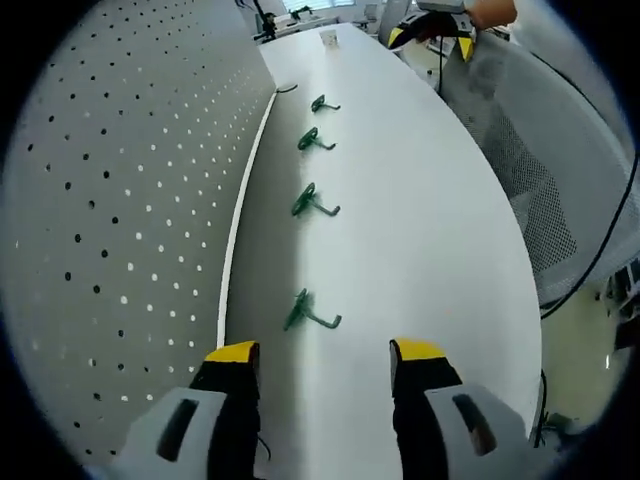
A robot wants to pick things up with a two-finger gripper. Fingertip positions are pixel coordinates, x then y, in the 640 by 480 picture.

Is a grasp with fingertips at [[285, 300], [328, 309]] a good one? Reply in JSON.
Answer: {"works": true}

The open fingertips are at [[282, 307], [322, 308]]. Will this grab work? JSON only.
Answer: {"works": true}

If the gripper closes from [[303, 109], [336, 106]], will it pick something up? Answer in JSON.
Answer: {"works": true}

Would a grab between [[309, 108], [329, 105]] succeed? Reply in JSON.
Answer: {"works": true}

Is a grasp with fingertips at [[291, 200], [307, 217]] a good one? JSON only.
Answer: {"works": true}

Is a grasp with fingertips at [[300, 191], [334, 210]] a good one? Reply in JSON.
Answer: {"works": true}

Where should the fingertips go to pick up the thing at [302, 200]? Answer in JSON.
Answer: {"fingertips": [[296, 191], [328, 219]]}

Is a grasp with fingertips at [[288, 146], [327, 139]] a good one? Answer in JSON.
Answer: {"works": true}

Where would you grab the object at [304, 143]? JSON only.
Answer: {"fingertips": [[293, 143], [325, 140]]}

